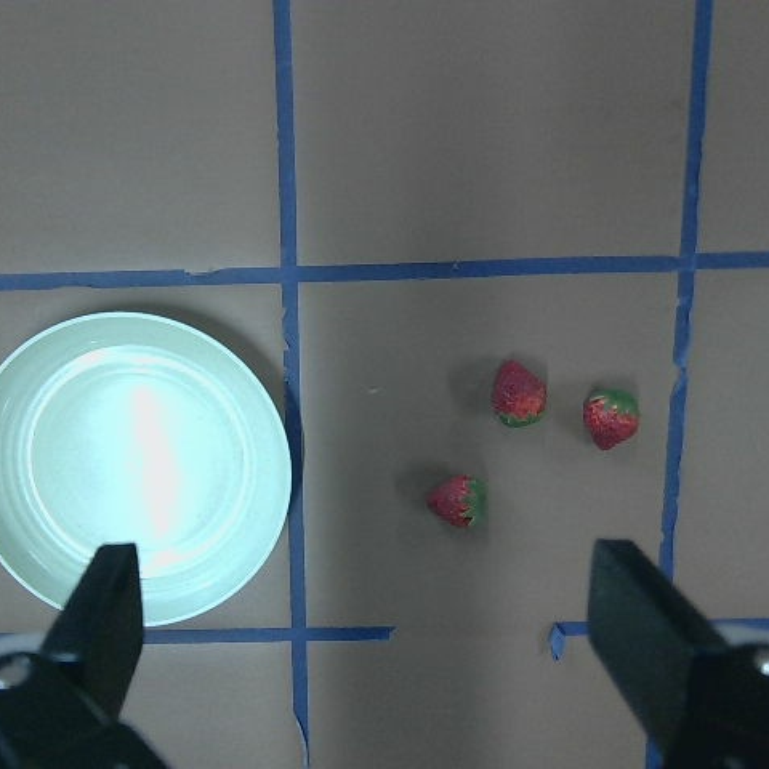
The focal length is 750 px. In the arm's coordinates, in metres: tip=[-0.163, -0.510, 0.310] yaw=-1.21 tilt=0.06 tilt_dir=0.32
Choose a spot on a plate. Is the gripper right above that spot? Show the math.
Plate: at (120, 428)
Going straight down, the gripper lands at: (338, 370)
Offset right in the image ≈ -0.135 m
Offset up in the image ≈ -0.033 m
Image right, in the arm's axes = (cos(yaw), sin(yaw)) = (cos(-1.21), sin(-1.21)) = (0.353, -0.936)
Image up, in the arm's axes = (-sin(yaw), cos(yaw)) = (0.936, 0.353)
Move = offset right × image right + offset up × image up = -0.135 × (0.353, -0.936) + (-0.033) × (0.936, 0.353) = (-0.079, 0.115) m
New position = tip + move = (-0.163, -0.510) + (-0.079, 0.115) = (-0.242, -0.395) m
Length of the move = √((-0.079)² + 0.115²) = 0.140 m
Lined up (within 0.02 m)? 0.140 ≥ 0.02, so no
